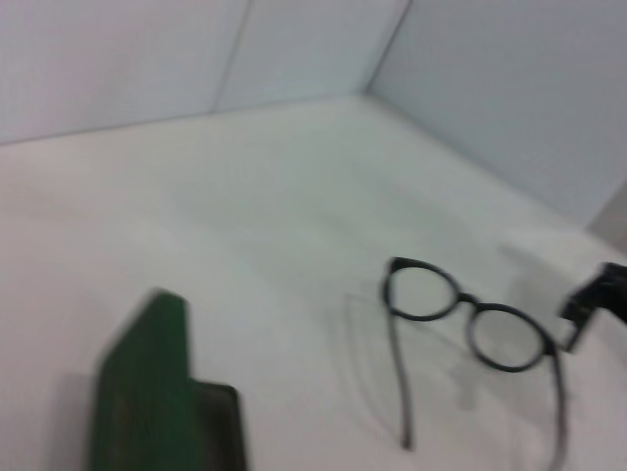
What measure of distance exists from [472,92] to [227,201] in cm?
49.7

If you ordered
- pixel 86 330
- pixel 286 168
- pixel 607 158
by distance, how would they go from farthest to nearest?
1. pixel 607 158
2. pixel 286 168
3. pixel 86 330

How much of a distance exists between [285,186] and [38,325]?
0.296 m

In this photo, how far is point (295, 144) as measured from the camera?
67.3cm

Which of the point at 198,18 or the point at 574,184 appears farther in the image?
the point at 574,184

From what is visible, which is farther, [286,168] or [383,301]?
[286,168]

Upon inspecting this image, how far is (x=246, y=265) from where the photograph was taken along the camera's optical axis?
460mm

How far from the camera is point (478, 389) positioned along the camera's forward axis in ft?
1.501

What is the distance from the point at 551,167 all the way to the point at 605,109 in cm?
10.1

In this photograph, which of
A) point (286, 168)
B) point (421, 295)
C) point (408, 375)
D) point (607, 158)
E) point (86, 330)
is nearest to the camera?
point (86, 330)

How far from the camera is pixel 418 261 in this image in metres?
0.565

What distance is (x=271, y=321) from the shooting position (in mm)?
422

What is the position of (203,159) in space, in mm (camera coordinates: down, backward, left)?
(-74, -561, 97)

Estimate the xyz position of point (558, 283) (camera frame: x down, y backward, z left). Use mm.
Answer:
(50, -666, -279)

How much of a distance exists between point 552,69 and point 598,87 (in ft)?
0.208

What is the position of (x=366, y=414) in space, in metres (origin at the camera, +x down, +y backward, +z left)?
(0.115, -0.389, -0.039)

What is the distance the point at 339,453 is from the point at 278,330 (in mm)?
97

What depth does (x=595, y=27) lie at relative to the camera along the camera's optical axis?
770 mm

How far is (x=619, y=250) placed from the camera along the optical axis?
0.831 metres

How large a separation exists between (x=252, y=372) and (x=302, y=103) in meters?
0.487

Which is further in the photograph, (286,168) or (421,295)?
(286,168)

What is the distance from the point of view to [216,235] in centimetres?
47.5

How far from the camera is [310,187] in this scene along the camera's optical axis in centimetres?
60.6
